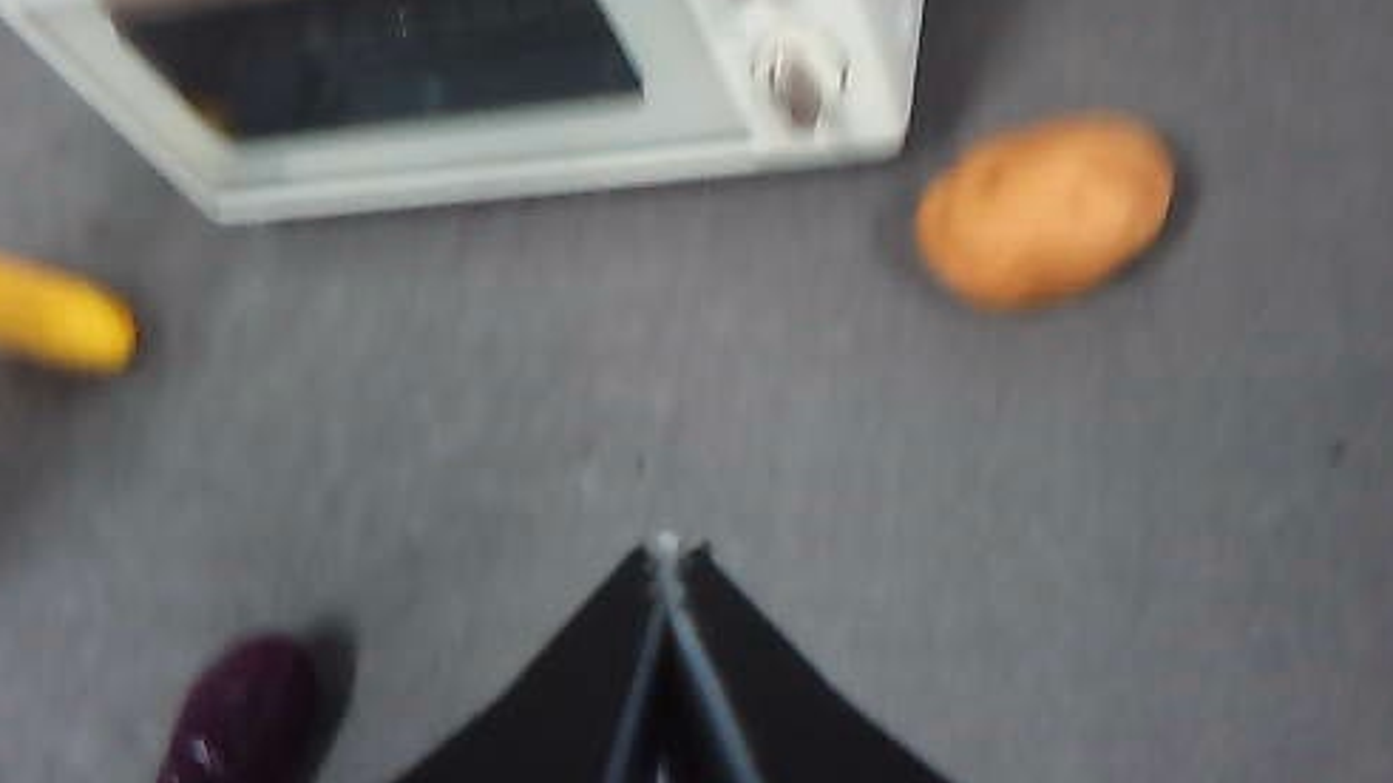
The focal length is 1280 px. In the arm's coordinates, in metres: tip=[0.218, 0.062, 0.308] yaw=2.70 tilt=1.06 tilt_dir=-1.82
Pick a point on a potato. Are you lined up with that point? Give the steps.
Potato: at (1048, 211)
Going straight down, the gripper lands: below the picture
Gap right in the picture: about 0.056 m
Gap up in the picture: about 0.249 m
Picture right, in the arm's axes = (cos(yaw), sin(yaw)) = (cos(2.70), sin(2.70)) = (-0.904, 0.427)
Picture up, in the arm's axes = (-sin(yaw), cos(yaw)) = (-0.427, -0.904)
Move = gap right * picture right + gap up * picture up = 0.056 * (-0.904, 0.427) + 0.249 * (-0.427, -0.904) = (-0.157, -0.201) m
Target = tip + move = (0.218, 0.062) + (-0.157, -0.201) = (0.061, -0.139) m
Distance to move = sqrt((-0.157)^2 + (-0.201)^2) = 0.255 m
Lined up (within 0.02 m)? 0.255 >= 0.02, so no
